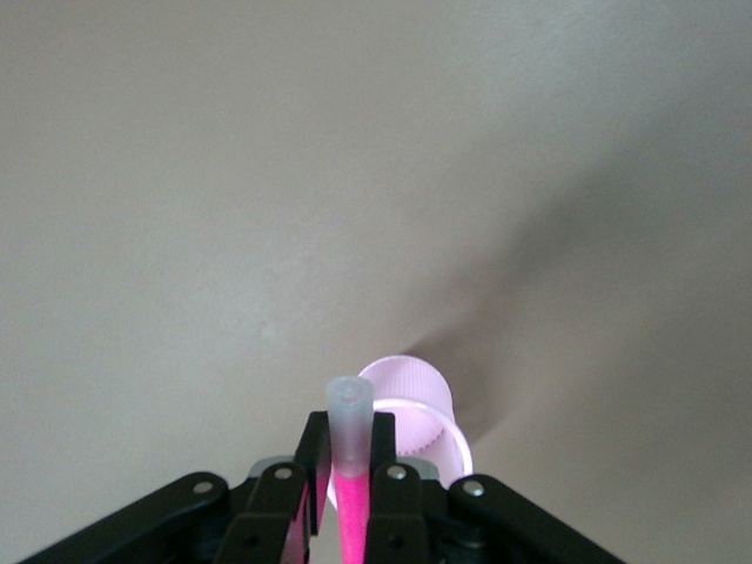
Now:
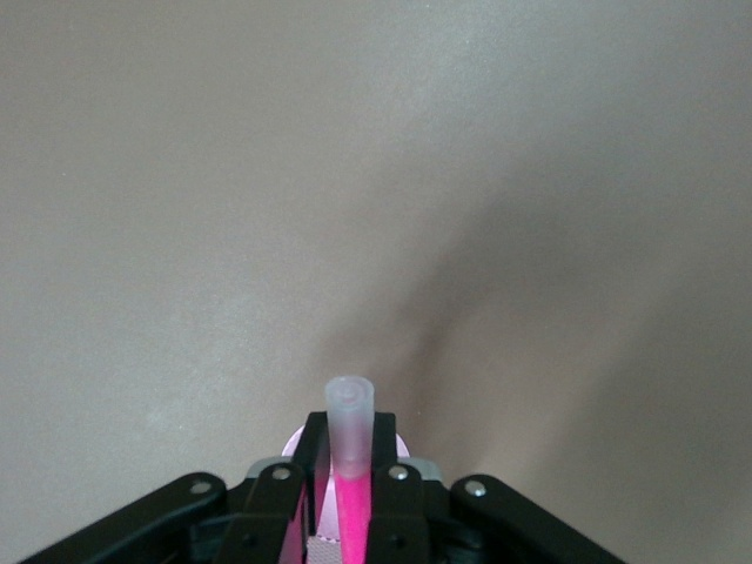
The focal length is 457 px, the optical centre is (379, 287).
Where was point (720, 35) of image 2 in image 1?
out of view
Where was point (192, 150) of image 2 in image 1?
[332, 129]
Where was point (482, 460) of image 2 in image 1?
[508, 410]
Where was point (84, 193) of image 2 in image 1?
[245, 149]
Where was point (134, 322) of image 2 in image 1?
[266, 254]
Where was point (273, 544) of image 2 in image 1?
on the gripper
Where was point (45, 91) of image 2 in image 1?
[230, 64]
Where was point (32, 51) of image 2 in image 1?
[226, 31]
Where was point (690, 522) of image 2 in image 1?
[660, 493]
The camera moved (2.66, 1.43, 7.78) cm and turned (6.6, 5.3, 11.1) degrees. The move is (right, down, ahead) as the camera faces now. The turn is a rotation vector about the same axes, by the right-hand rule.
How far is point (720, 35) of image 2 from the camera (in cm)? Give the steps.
In image 1: out of view, so can't triangulate
Depth by eye ~ 27.7 cm
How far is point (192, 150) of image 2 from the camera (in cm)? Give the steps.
In image 1: (332, 129)
Lens distortion: small
Without the rotation = (332, 129) rotated by (-6.6, -5.3, -11.1) degrees = (267, 199)
Parallax in x = 267 - 192 = 75 px
Pixels from centre = 267 - 379 = -112 px
Depth = (focal length * move right - pixels from centre * move ahead) / parallax = (457 * 2.66 - (-112) * 7.78) / 75 = (1215.62 - (-871.36)) / 75 = 2086.98 / 75 = 27.8 cm
